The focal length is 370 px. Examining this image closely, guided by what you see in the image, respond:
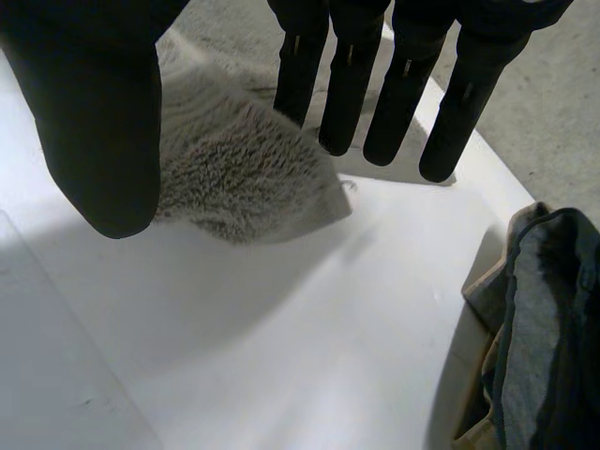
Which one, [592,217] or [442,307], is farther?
[592,217]

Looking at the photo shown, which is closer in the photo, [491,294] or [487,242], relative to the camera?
[491,294]

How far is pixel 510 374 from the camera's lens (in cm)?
16.1

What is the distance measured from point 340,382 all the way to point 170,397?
76mm

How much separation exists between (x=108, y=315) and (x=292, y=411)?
7.9 cm

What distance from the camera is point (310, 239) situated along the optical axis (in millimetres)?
201

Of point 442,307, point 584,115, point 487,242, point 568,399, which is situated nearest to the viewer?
point 568,399

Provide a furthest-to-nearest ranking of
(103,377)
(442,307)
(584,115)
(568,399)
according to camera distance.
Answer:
(584,115) → (442,307) → (568,399) → (103,377)

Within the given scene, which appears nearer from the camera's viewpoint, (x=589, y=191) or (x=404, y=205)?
(x=404, y=205)

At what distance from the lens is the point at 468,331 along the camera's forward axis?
9.34 inches

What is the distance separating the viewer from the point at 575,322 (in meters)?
0.191

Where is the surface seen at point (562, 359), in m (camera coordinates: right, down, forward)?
(0.131, 0.068, 0.180)

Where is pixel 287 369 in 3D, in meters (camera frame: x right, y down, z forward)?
(-0.004, 0.062, 0.154)

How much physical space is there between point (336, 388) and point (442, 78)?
492 millimetres

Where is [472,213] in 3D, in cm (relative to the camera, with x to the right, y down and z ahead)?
(16.2, -0.8, 33.9)

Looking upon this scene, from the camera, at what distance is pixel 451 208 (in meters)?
0.319

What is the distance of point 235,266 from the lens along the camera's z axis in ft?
0.543

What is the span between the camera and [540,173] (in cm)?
49.4

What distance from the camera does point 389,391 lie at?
17.8 cm

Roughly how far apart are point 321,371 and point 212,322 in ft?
0.176

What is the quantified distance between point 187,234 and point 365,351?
0.102m

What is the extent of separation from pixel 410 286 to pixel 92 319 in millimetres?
175

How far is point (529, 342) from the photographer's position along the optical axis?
0.179 m
